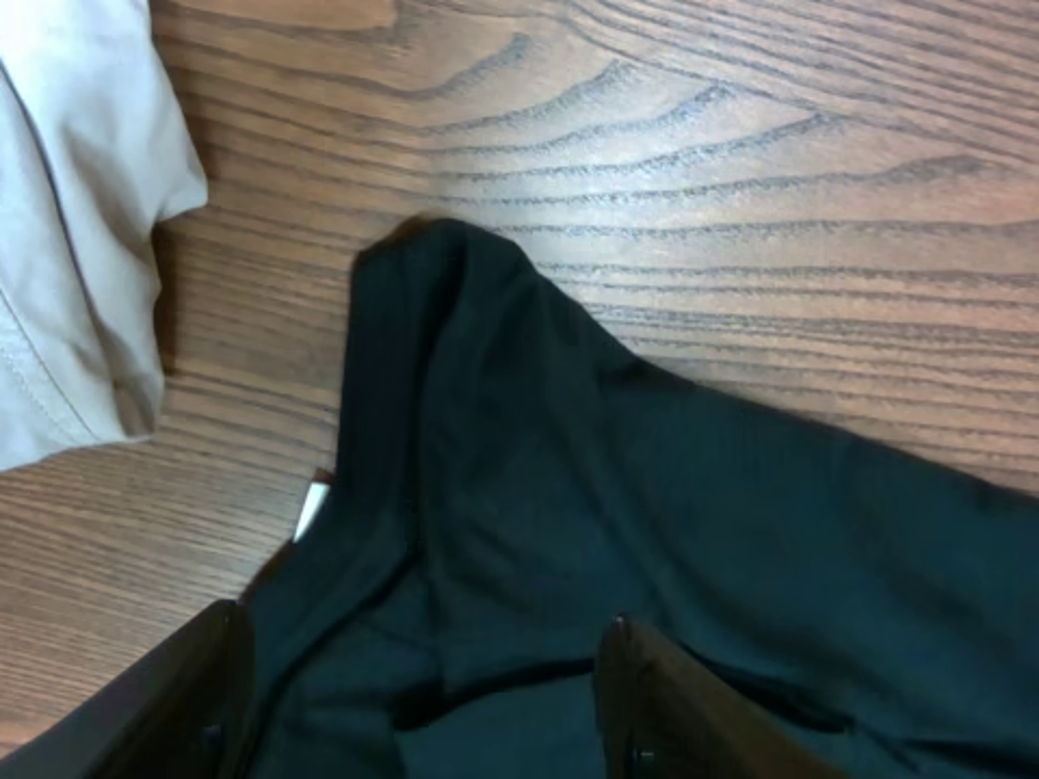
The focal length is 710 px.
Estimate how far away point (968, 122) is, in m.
0.213
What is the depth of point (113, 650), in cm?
26.7
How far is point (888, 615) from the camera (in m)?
0.251
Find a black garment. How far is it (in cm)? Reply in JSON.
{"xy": [570, 490], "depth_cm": 24.4}
